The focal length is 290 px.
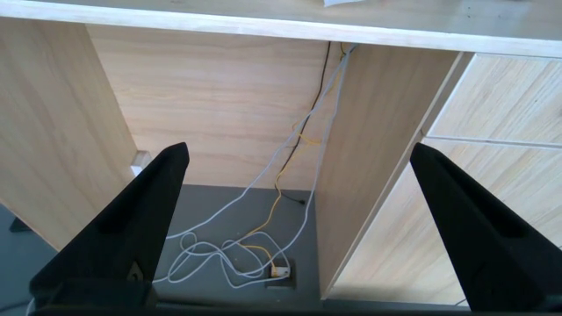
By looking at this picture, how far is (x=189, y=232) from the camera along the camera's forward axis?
1.247 meters

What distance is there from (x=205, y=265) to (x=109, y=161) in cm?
52.1

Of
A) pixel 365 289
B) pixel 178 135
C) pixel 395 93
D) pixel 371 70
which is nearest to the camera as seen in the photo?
pixel 395 93

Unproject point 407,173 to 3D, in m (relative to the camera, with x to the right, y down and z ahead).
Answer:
(0.204, 0.015, 0.486)

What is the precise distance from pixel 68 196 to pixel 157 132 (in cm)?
39.5

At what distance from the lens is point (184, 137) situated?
3.848 ft

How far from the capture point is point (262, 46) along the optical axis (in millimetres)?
881

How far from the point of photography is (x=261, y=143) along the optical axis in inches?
46.25

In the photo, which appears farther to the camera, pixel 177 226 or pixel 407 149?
pixel 177 226

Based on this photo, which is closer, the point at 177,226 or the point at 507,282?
the point at 507,282

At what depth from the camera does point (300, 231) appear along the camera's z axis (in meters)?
1.255

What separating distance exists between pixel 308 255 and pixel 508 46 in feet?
3.378

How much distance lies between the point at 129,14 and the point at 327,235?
0.916m

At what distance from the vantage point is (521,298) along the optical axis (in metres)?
0.076

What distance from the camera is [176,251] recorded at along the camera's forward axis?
1196 mm

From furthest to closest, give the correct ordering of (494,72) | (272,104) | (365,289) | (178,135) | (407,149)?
(178,135) → (272,104) → (365,289) → (407,149) → (494,72)

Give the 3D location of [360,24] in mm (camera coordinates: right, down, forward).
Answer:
(75, -135, 286)

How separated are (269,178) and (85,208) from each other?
0.692 meters

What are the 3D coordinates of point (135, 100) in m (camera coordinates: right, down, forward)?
(-0.518, -0.225, 1.046)

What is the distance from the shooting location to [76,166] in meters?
0.870

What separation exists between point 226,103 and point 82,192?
0.529 m

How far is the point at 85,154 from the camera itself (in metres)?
0.905

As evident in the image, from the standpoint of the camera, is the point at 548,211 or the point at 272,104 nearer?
the point at 548,211
